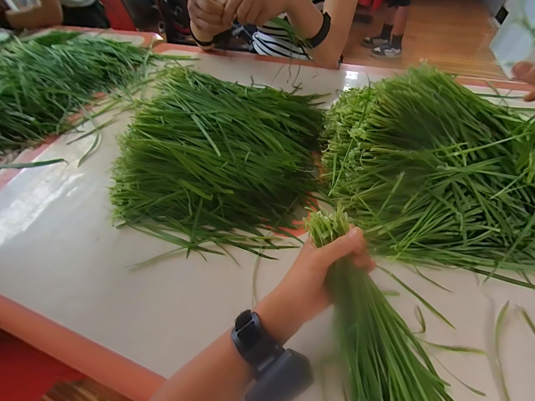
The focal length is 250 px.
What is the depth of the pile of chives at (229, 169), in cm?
44.7
